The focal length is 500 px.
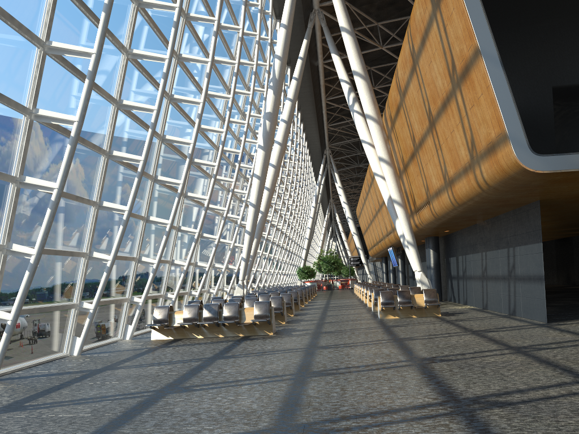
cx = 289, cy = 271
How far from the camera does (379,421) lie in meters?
4.79

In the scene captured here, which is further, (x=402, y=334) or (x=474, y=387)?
(x=402, y=334)

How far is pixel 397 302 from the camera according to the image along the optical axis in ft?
52.2

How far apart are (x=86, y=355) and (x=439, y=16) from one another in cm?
1028

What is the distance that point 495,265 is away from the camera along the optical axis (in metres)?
15.9

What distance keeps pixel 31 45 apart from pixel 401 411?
7.75m

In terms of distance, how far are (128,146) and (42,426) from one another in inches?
318

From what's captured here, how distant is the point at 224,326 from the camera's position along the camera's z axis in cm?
1297

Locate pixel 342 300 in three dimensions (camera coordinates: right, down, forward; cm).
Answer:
(306, 171, 2850)

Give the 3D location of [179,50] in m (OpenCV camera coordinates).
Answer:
(-2.97, -5.97, 13.45)

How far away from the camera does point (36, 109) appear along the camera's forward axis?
26.6 ft

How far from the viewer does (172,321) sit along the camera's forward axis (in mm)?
13264

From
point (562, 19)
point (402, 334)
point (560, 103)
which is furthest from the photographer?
point (560, 103)

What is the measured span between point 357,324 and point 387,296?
6.30 feet

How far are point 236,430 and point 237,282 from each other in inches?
927

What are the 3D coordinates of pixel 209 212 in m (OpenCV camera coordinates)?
(-3.16, -2.33, 19.69)

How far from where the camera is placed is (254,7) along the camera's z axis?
20209 mm

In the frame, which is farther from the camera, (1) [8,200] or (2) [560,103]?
(2) [560,103]

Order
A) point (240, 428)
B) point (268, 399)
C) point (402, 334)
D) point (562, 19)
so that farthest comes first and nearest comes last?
point (562, 19) → point (402, 334) → point (268, 399) → point (240, 428)

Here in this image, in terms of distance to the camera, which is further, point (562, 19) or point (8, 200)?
point (562, 19)

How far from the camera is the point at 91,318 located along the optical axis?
35.3 ft

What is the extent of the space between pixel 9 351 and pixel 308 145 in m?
41.6

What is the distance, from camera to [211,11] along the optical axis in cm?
1523
